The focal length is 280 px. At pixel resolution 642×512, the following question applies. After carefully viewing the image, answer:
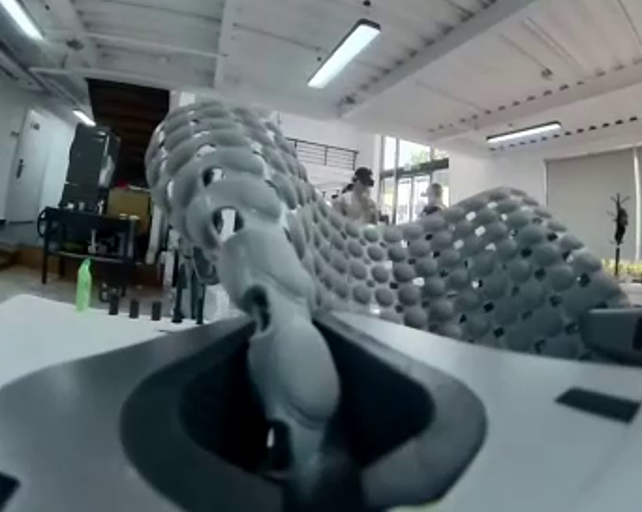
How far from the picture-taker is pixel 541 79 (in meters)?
2.497

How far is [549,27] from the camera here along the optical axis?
5.304ft

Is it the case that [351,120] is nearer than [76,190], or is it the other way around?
[76,190]

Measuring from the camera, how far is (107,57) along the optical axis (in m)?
2.433

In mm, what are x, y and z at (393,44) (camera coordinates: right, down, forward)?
(770, -2047, 2255)

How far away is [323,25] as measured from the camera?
2.031 meters

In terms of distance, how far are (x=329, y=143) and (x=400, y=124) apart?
5.297ft

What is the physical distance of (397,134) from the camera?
447.2cm

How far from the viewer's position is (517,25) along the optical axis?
169.6 centimetres

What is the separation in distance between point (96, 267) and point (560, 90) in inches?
242.36

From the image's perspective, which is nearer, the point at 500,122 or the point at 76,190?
the point at 76,190

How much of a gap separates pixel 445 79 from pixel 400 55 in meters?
0.822

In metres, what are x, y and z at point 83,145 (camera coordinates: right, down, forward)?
(-3.098, -1.255, 2.782)

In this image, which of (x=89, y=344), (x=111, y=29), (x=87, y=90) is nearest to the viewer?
(x=89, y=344)

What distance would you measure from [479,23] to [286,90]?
8.819 ft

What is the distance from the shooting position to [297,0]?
1713 mm

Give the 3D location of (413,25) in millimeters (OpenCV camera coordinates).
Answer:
(892, -1996, 1930)

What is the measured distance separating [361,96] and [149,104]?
3.112m

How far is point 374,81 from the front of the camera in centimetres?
306.0

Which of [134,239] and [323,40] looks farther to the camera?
[134,239]

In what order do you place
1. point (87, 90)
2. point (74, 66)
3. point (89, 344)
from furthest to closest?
point (87, 90) → point (74, 66) → point (89, 344)

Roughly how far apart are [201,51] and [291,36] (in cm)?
95.3

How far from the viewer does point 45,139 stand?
347.7 centimetres
